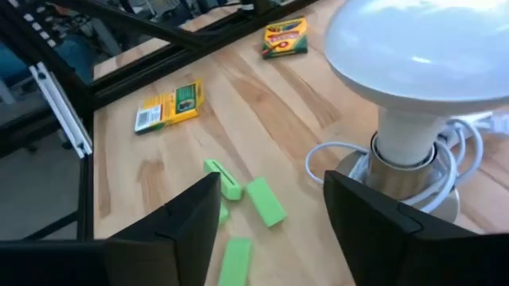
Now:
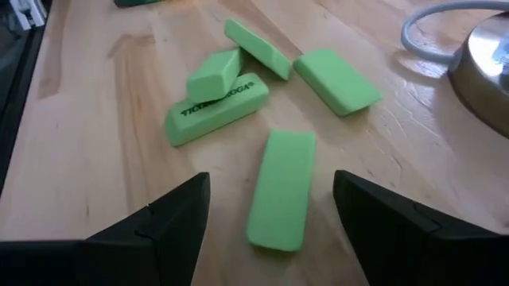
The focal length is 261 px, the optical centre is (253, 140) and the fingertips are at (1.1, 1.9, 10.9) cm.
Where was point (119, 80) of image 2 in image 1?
[146, 201]
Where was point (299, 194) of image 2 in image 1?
[240, 280]
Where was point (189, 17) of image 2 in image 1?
[183, 142]
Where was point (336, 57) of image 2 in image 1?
[265, 186]
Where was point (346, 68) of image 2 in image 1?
[269, 195]
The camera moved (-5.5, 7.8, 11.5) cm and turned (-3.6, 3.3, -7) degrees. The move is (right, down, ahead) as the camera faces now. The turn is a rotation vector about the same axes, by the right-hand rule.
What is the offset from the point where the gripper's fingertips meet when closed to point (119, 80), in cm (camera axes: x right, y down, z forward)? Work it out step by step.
Match in image 1: (146, 201)
Lens distortion: small
With the camera's turn undone = (146, 201) rotated by (3.6, -3.3, 7) degrees = (124, 171)
Disparity in y = 171 - 80 = 91 px
Pixels from centre = 171 - 140 = 31 px
Depth = (focal length · move down - pixels from centre · move ahead) / disparity = (261 · 7.8 - 31 · 11.5) / 91 = (2035.8 - 356.5) / 91 = 1679.3 / 91 = 18.5 cm
Right of the camera = (x - centre x) · depth / focal length = (119 - 253) · 18.5 / 261 = -9.5 cm
Down from the camera = (y - centre y) · depth / focal length = (80 - 140) · 18.5 / 261 = -4.3 cm
From the fingertips = (right, down, depth) - fingertips = (-9.5, -4.3, 18.5) - (1.1, 1.9, 10.9) = (-10.6, -6.2, 7.6) cm
Would the fingertips close on that exact spot? no
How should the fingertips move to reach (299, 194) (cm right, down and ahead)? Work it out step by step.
Match in image 1: (240, 280)
Lens distortion: small
With the camera's turn undone = (240, 280) rotated by (3.6, -3.3, 7) degrees = (210, 257)
Disparity in x = 210 - 299 = -89 px
Pixels from centre = 210 - 253 = -43 px
Depth = (focal length · move right - pixels from centre · move ahead) / disparity = (261 · (-5.5) - (-43) · 11.5) / (-89) = (-1435.5 - (-494.5)) / (-89) = -941 / (-89) = 10.6 cm
Right of the camera = (x - centre x) · depth / focal length = (299 - 253) · 10.6 / 261 = 1.9 cm
Down from the camera = (y - centre y) · depth / focal length = (194 - 140) · 10.6 / 261 = 2.2 cm
From the fingertips = (right, down, depth) - fingertips = (1.9, 2.2, 10.6) - (1.1, 1.9, 10.9) = (0.8, 0.3, -0.3) cm
Would the fingertips close on that exact spot? yes
